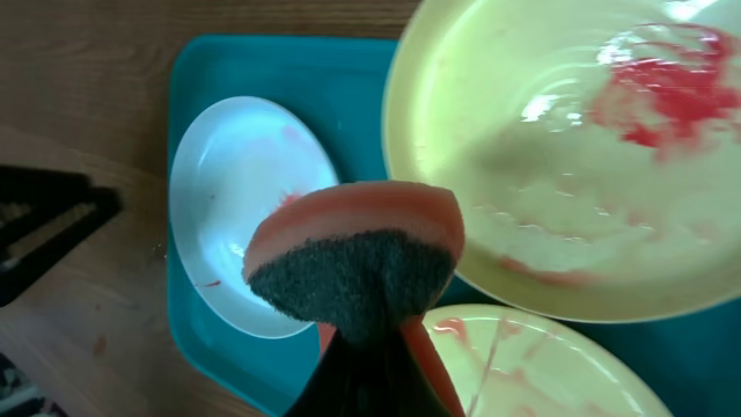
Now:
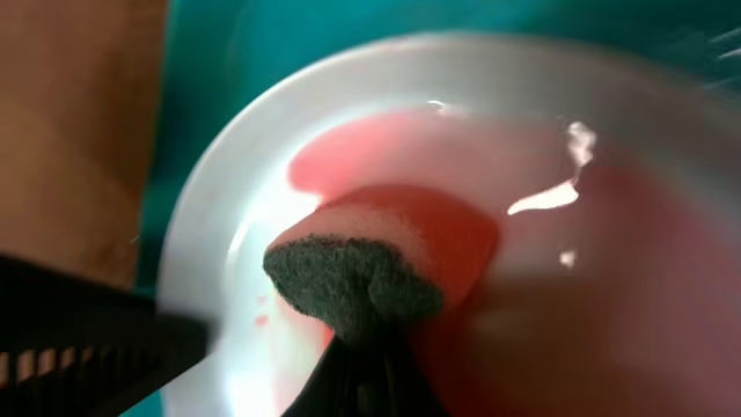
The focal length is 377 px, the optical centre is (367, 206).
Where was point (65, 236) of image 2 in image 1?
[121, 216]
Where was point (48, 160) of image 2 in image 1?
[106, 177]
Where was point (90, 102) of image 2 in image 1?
[130, 138]
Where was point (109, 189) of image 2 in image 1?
[145, 178]
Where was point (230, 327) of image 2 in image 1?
[210, 208]
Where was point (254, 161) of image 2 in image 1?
[207, 134]
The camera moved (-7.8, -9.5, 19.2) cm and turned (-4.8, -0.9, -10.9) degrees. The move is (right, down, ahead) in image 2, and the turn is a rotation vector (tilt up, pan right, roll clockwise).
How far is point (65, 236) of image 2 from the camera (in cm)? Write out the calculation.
Match in image 1: (121, 216)
Lens distortion: small
Corrected for the turn = (121, 216) rotated by (4.8, 0.9, 10.9) degrees = (133, 139)
Parallax in y = 139 - 236 = -97 px
Pixels from centre = 139 - 206 = -67 px
Depth = (focal length × move down - pixels from centre × move ahead) / parallax = (377 × (-9.5) - (-67) × 19.2) / (-97) = (-3581.5 - (-1286.4)) / (-97) = -2295.1 / (-97) = 23.7 cm
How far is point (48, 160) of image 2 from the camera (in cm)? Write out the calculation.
Match in image 1: (106, 177)
Lens distortion: small
Corrected for the turn = (106, 177) rotated by (4.8, 0.9, 10.9) degrees = (124, 97)
Parallax in x = 124 - 48 = 76 px
Pixels from centre = 124 - 367 = -243 px
Depth = (focal length × move right - pixels from centre × move ahead) / parallax = (377 × (-7.8) - (-243) × 19.2) / 76 = (-2940.6 - (-4665.6)) / 76 = 1725 / 76 = 22.7 cm
